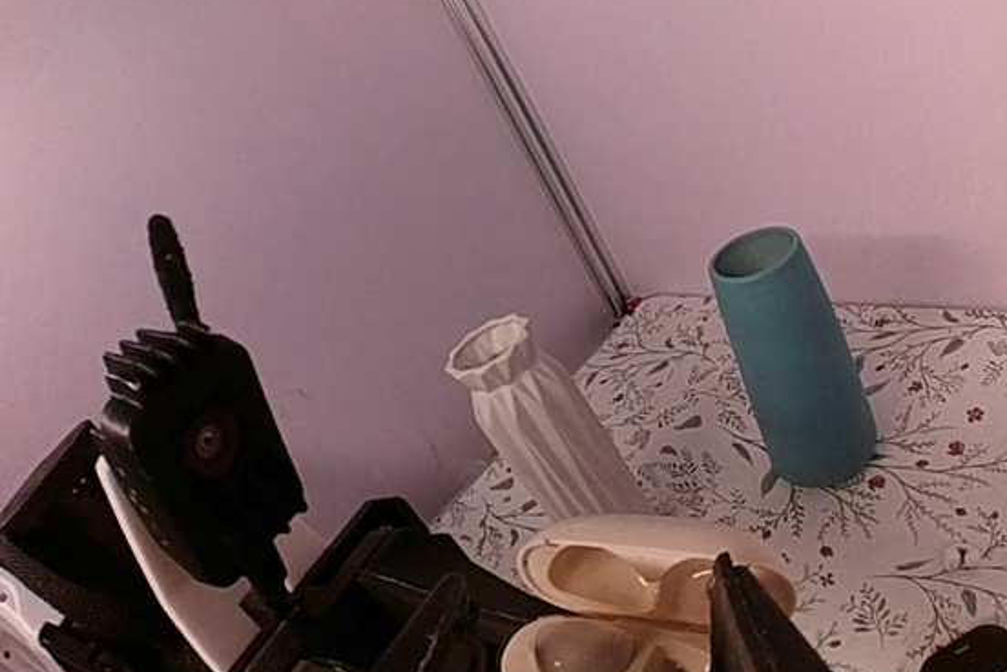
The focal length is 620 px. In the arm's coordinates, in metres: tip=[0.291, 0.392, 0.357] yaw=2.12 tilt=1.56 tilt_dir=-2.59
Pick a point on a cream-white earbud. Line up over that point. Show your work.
Cream-white earbud: pixel (581, 656)
Where the gripper would land: (631, 638)
Error right in the picture: about -0.009 m
Error up in the picture: about -0.003 m
Picture right, in the arm's axes = (cos(yaw), sin(yaw)) = (cos(2.12), sin(2.12)) = (-0.522, 0.853)
Picture up, in the arm's axes = (-sin(yaw), cos(yaw)) = (-0.853, -0.522)
Move = error right * picture right + error up * picture up = -0.009 * (-0.522, 0.853) + (-0.003) * (-0.853, -0.522) = (0.007, -0.006) m
Goal = tip + move = (0.291, 0.392) + (0.007, -0.006) = (0.298, 0.386) m
Length of the move = sqrt(0.007^2 + (-0.006)^2) = 0.009 m
Lined up to begin with (within 0.02 m)? 0.009 < 0.02, so yes
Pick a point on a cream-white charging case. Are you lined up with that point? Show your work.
Cream-white charging case: pixel (630, 574)
Where the gripper would land: (631, 638)
Error right in the picture: about 0.003 m
Error up in the picture: about 0.010 m
Picture right, in the arm's axes = (cos(yaw), sin(yaw)) = (cos(2.12), sin(2.12)) = (-0.522, 0.853)
Picture up, in the arm's axes = (-sin(yaw), cos(yaw)) = (-0.853, -0.522)
Move = error right * picture right + error up * picture up = 0.003 * (-0.522, 0.853) + 0.010 * (-0.853, -0.522) = (-0.010, -0.003) m
Goal = tip + move = (0.291, 0.392) + (-0.010, -0.003) = (0.281, 0.389) m
Length of the move = sqrt((-0.010)^2 + (-0.003)^2) = 0.010 m
Lined up (within 0.02 m)? 0.010 < 0.02, so yes
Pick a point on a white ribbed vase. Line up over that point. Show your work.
White ribbed vase: pixel (533, 411)
Where the gripper would land: (631, 638)
Error right in the picture: about -0.118 m
Error up in the picture: about 0.292 m
Picture right, in the arm's axes = (cos(yaw), sin(yaw)) = (cos(2.12), sin(2.12)) = (-0.522, 0.853)
Picture up, in the arm's axes = (-sin(yaw), cos(yaw)) = (-0.853, -0.522)
Move = error right * picture right + error up * picture up = -0.118 * (-0.522, 0.853) + 0.292 * (-0.853, -0.522) = (-0.187, -0.253) m
Goal = tip + move = (0.291, 0.392) + (-0.187, -0.253) = (0.104, 0.139) m
Length of the move = sqrt((-0.187)^2 + (-0.253)^2) = 0.315 m
Lined up to begin with (within 0.02 m)? 0.315 >= 0.02, so no
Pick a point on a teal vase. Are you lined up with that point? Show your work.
Teal vase: pixel (788, 342)
Where the gripper would land: (631, 638)
Error right in the picture: about 0.066 m
Error up in the picture: about 0.298 m
Picture right, in the arm's axes = (cos(yaw), sin(yaw)) = (cos(2.12), sin(2.12)) = (-0.522, 0.853)
Picture up, in the arm's axes = (-sin(yaw), cos(yaw)) = (-0.853, -0.522)
Move = error right * picture right + error up * picture up = 0.066 * (-0.522, 0.853) + 0.298 * (-0.853, -0.522) = (-0.289, -0.099) m
Goal = tip + move = (0.291, 0.392) + (-0.289, -0.099) = (0.002, 0.293) m
Length of the move = sqrt((-0.289)^2 + (-0.099)^2) = 0.305 m
Lined up (within 0.02 m)? 0.305 >= 0.02, so no
